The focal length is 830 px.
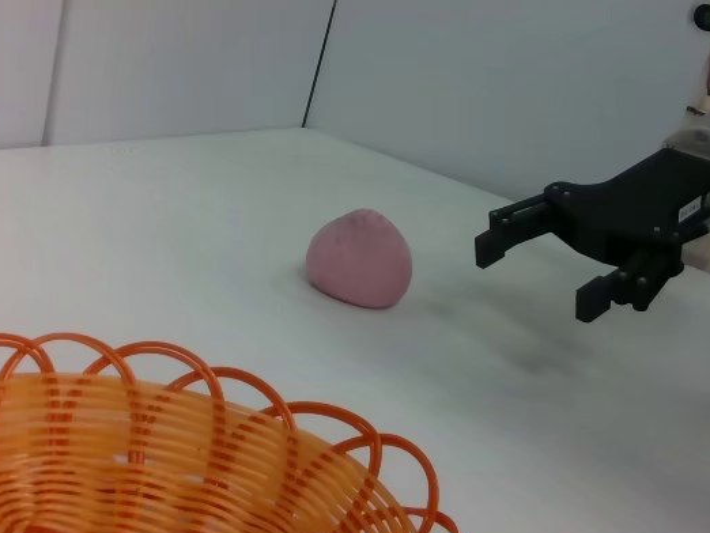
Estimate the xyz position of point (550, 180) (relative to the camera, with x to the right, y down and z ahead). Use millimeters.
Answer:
(202, -90, 872)

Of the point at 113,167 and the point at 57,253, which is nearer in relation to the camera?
the point at 57,253

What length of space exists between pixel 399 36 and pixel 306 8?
0.349ft

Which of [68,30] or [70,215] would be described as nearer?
[70,215]

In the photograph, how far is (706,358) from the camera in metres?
0.57

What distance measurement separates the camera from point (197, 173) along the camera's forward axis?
0.65 meters

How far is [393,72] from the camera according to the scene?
90.0cm

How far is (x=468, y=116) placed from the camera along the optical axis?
88.4cm

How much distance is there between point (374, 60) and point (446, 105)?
0.09 m

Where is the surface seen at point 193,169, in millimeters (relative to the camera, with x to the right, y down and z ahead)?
(-129, -78, 659)

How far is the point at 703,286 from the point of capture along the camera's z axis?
75.1 cm

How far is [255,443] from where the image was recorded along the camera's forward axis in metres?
0.28

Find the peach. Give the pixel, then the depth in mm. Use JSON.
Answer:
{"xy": [361, 259], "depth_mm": 483}

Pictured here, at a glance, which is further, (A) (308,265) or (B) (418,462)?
(A) (308,265)

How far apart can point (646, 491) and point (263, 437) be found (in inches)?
7.66

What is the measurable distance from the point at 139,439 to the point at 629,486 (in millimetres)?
225

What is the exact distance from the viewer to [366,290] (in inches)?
19.09

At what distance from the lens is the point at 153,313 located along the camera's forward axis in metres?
0.41
